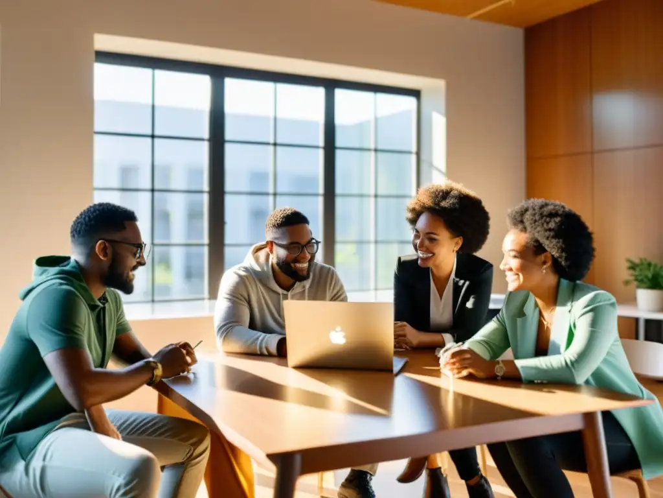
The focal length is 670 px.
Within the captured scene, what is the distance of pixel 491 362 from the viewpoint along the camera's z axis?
2.08 metres

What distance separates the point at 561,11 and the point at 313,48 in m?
2.04

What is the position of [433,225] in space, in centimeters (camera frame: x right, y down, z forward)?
(45, -10, 291)

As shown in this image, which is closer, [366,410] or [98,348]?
[366,410]

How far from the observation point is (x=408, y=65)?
512 cm

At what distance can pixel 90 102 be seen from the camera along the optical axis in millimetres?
4031

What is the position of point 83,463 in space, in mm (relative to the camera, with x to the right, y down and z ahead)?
(-630, 544, 1688)

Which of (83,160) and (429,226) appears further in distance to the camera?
(83,160)

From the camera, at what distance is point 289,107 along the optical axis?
494 cm

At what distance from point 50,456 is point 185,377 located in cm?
50

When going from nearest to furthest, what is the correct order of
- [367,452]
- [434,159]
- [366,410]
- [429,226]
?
[367,452], [366,410], [429,226], [434,159]

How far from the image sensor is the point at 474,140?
5.44 meters

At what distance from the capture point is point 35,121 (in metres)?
3.88

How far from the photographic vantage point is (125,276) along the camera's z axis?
2.02 metres

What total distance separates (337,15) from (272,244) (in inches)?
102

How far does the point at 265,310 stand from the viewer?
112 inches

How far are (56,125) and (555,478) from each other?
3345 millimetres

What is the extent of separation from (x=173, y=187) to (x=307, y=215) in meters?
1.04

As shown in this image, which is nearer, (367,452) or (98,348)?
(367,452)

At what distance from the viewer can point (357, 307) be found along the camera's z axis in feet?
6.91

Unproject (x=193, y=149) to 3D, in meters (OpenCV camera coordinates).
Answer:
(-0.96, -0.69, 4.61)

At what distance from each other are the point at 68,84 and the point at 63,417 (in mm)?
2676

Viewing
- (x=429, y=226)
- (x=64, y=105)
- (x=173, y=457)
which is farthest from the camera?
(x=64, y=105)
